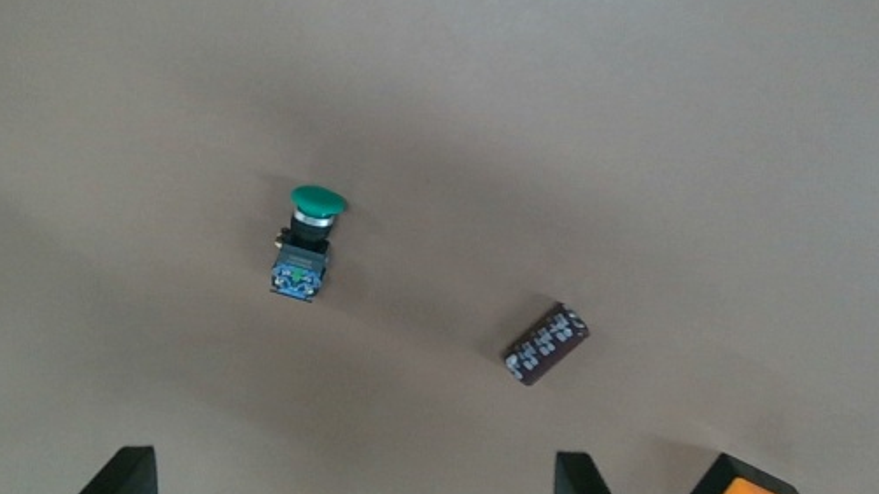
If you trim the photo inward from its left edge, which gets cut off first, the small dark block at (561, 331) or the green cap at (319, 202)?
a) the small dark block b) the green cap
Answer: b
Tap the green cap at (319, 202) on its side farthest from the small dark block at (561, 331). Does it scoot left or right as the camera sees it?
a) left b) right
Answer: b
